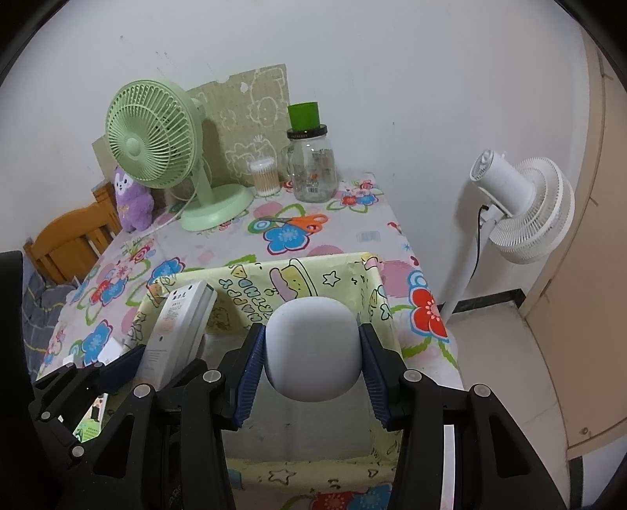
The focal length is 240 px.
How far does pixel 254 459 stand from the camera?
0.493 feet

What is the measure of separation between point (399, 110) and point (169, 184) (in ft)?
1.675

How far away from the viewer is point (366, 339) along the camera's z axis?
4.04 inches

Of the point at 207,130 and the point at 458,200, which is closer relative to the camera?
the point at 207,130

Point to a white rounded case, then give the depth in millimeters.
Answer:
(312, 349), 104 millimeters

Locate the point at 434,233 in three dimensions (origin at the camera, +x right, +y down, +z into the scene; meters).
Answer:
(0.377, -0.109, 0.670)

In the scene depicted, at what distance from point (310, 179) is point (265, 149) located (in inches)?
7.43

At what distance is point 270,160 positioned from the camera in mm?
465

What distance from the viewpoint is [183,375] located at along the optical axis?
0.385 ft

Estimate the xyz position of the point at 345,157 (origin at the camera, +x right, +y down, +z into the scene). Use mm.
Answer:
(79, -262, 524)

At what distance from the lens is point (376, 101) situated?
1.400 feet

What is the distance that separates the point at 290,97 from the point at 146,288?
473 mm

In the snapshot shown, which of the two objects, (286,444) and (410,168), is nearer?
(286,444)

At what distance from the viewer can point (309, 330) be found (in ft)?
0.358

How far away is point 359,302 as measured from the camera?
0.194m

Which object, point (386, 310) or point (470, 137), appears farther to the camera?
point (470, 137)

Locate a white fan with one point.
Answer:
(521, 204)

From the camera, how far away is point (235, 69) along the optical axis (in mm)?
368

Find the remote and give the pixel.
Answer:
(176, 329)

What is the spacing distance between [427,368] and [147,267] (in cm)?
46.7
